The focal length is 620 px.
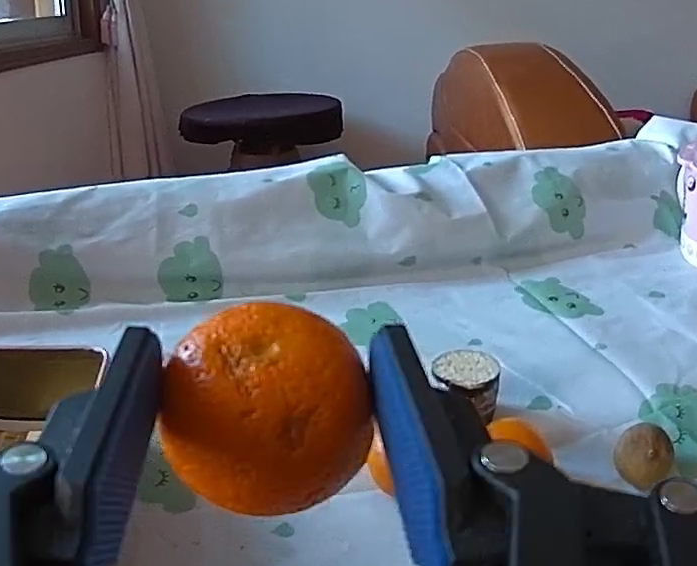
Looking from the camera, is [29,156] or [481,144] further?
[29,156]

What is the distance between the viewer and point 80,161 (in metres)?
2.01

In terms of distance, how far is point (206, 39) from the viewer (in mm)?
2374

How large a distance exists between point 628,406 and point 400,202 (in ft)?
0.73

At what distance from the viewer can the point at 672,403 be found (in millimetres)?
276

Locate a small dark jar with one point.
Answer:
[467,379]

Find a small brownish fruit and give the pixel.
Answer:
(644, 454)

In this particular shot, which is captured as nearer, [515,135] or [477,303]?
[477,303]

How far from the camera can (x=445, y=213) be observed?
43.8 centimetres

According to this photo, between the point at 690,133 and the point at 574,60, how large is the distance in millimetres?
2076

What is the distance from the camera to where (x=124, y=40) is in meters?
2.07

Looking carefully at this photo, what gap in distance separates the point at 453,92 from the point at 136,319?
1.59m

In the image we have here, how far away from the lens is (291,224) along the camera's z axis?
1.394ft

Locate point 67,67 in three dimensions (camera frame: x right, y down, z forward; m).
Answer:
(-0.977, -0.739, 1.871)

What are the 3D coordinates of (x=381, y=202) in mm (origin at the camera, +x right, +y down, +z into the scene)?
(24, -58, 437)

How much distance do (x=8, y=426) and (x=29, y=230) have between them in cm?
17.7

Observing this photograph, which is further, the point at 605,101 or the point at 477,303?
the point at 605,101

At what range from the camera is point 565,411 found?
0.929 feet

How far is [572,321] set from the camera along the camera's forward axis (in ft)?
1.18
